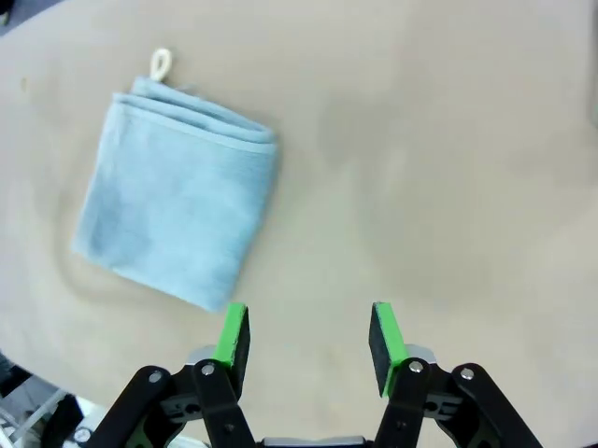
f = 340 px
Figure out whether the spot at pixel (170, 207) or the spot at pixel (495, 216) is nearer the camera. the spot at pixel (495, 216)
Figure out whether the spot at pixel (87, 413) or the spot at pixel (162, 270) is nearer the camera. the spot at pixel (162, 270)
Figure out whether the spot at pixel (25, 307) or the spot at pixel (526, 92) is nearer the camera. the spot at pixel (526, 92)
